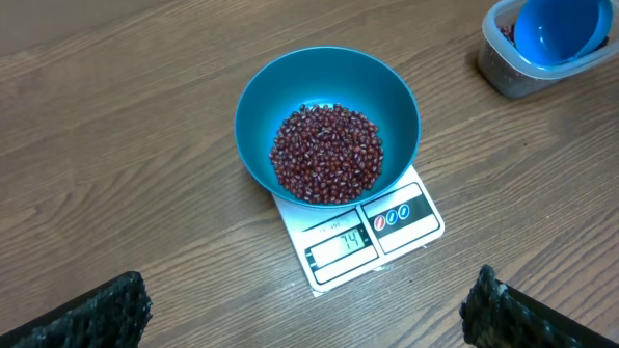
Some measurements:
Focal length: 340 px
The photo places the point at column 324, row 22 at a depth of 19 inches.
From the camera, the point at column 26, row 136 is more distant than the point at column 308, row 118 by 3 inches.
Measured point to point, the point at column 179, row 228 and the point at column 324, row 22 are 14 inches apart.
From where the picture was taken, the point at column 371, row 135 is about 14 inches away.
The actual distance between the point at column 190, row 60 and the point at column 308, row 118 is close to 9 inches.
